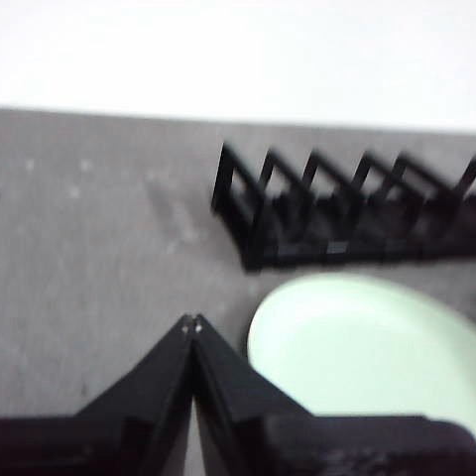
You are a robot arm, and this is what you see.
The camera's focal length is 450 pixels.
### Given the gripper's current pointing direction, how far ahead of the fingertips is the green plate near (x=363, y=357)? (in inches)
The along-axis distance from the fingertips to the green plate near (x=363, y=357) works out to 7.4 in.

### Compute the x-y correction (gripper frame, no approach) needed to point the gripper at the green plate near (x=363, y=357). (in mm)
The in-plane displacement from the gripper axis to the green plate near (x=363, y=357) amounts to 131 mm right and 137 mm down.

